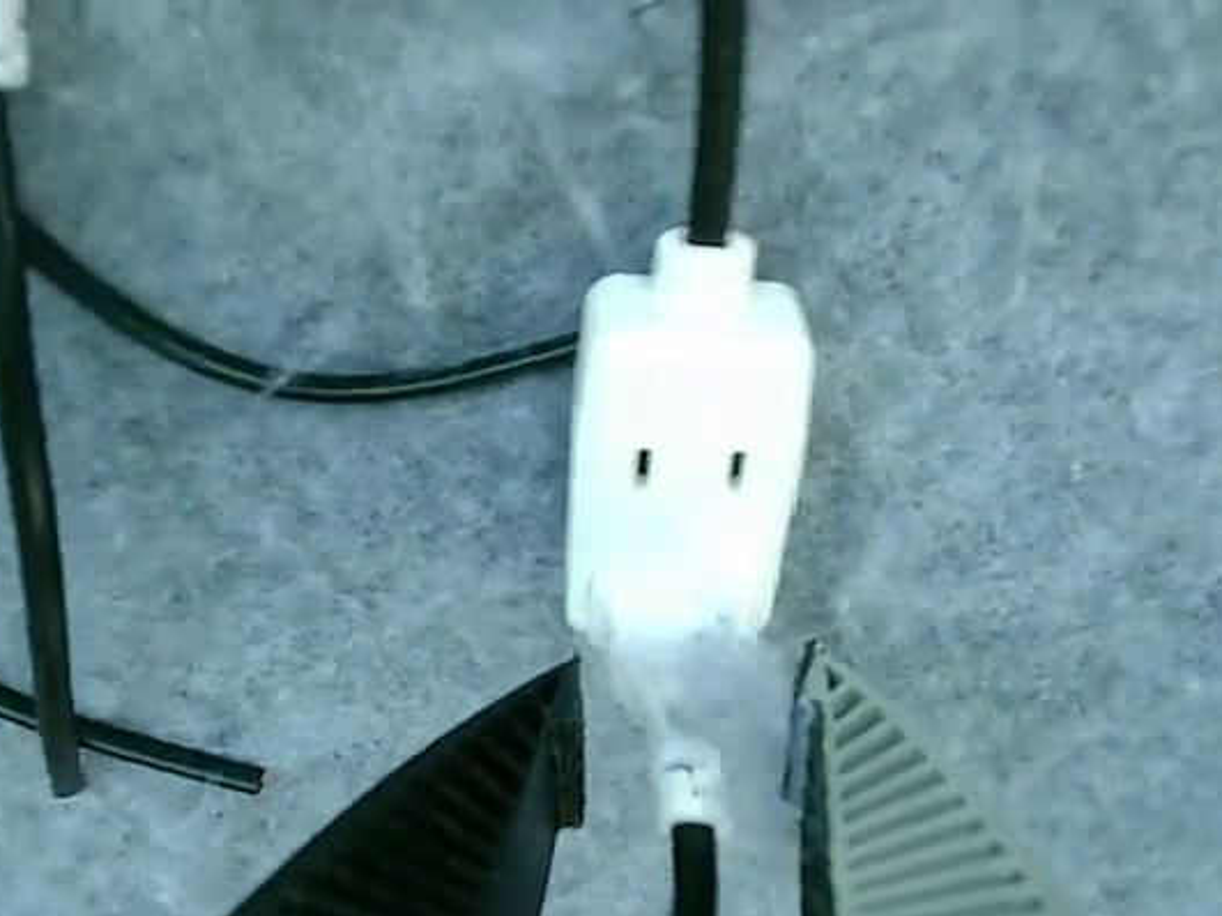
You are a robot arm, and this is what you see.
The longest measurement of the plug at (696,369) is around 0.051 m.
The plug at (696,369) measures 0.030 m across.
Along the camera's viewing axis, the plug at (696,369) is 0.132 m out.
